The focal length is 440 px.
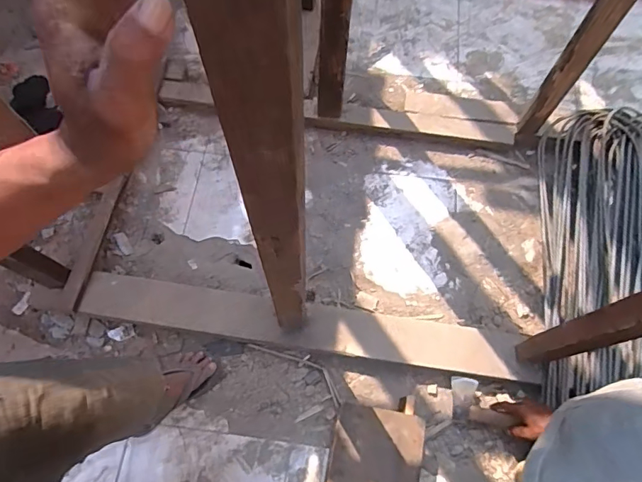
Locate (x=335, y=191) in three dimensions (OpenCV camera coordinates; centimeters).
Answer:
(4.4, -14.9, 134.2)

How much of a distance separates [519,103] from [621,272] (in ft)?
2.031

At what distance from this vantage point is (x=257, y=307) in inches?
45.49

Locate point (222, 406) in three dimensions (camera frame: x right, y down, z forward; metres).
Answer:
(-0.253, 0.423, 1.133)

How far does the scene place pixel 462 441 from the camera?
109.4 centimetres

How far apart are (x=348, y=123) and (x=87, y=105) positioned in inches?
48.14

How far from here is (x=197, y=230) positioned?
1322mm

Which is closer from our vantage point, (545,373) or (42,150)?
(42,150)

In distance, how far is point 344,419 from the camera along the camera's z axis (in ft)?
3.214

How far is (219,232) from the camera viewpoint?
131.2 cm

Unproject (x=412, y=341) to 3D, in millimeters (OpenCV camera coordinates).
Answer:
(232, 255, 1127)

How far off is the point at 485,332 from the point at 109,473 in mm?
984

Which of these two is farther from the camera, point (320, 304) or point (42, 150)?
point (320, 304)

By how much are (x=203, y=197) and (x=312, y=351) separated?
591 millimetres

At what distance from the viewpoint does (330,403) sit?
1128 mm

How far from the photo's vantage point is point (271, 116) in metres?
0.359

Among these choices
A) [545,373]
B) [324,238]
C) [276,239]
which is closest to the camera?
[276,239]

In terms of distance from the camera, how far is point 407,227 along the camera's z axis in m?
1.312

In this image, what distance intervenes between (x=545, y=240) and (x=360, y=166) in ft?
1.892

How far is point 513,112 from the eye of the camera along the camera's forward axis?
53.60 inches

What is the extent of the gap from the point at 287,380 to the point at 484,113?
99.0 centimetres

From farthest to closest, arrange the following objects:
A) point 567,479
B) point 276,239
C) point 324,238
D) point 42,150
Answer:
point 324,238 → point 276,239 → point 567,479 → point 42,150

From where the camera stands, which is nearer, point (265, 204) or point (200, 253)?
point (265, 204)
